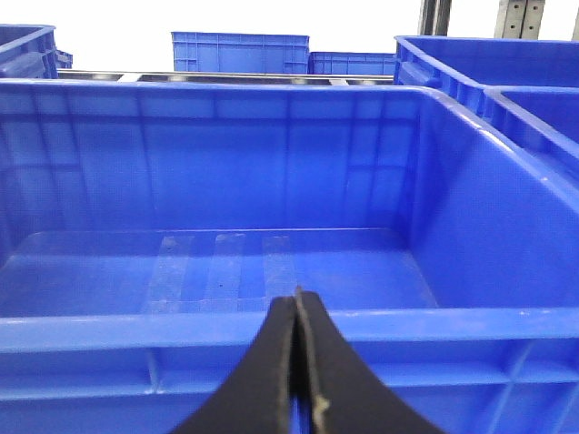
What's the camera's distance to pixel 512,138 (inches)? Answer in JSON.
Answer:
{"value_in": 14.0}
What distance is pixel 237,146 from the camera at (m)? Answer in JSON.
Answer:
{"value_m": 0.422}
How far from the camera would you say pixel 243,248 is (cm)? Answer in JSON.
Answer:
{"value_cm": 44.3}
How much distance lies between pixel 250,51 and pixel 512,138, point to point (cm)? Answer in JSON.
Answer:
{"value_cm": 82.8}
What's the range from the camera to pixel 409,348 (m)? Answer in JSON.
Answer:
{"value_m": 0.159}
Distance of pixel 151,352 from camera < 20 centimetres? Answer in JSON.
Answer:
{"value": true}
